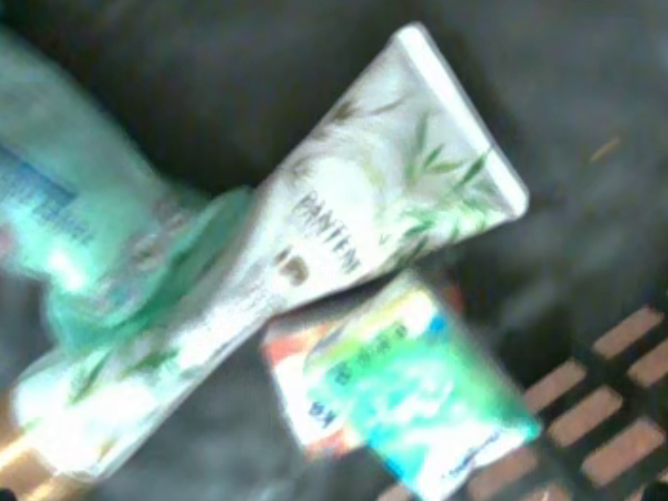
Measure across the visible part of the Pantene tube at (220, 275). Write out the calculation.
True span ≈ 18.8 cm
Endpoints: (8, 410), (474, 114)
Span in the image = √((474 - 8)² + (410 - 114)²) = 552 px
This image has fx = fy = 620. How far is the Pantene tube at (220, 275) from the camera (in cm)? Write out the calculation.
Distance = focal length · true span / span in the image = 620 · 18.8 / 552 = 21.1 cm
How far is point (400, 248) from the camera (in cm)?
20.7
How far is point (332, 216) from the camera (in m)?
0.199
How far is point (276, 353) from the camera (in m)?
0.232
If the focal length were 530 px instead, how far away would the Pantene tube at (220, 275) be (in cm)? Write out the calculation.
Distance = focal length · true span / span in the image = 530 · 18.8 / 552 = 18.1 cm
